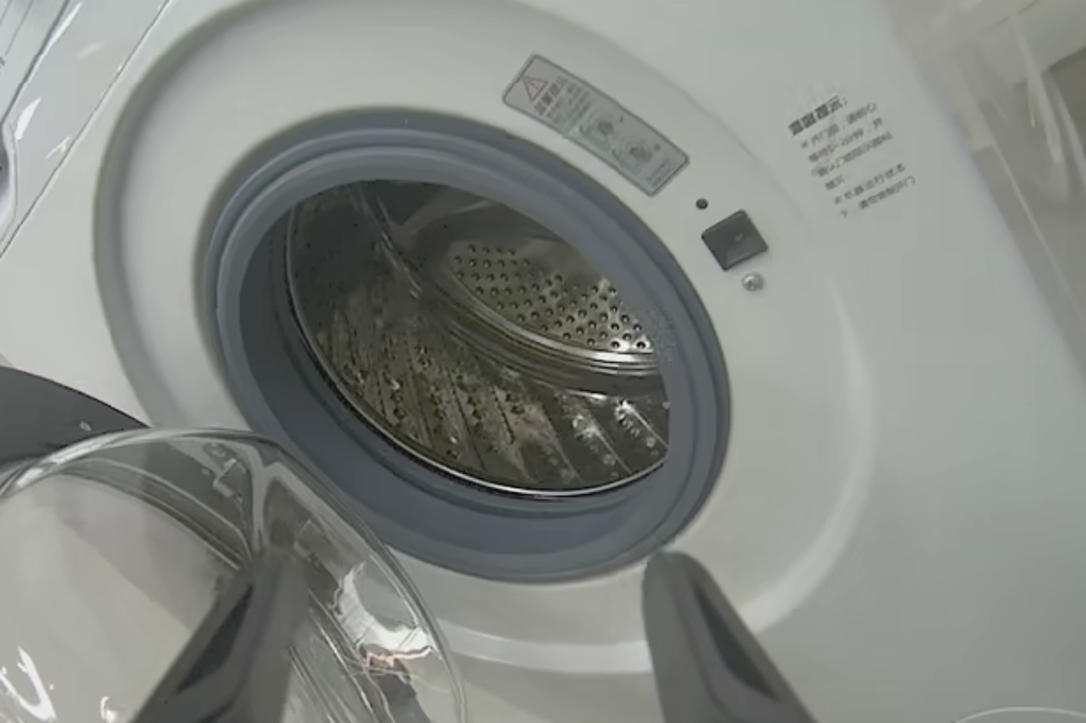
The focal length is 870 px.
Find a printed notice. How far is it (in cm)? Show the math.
Location: (547, 94)
Endpoints: (519, 76), (674, 175)
Size in pixels = √((674 − 519)² + (175 − 76)²) = 184 px
Actual size ≈ 7.8 cm
Depth = focal length × actual size ÷ size in pixels = 870 × 7.8 ÷ 184 = 36.9 cm
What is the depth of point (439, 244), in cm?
79.3
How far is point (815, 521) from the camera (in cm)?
46.4
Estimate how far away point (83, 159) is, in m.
0.46
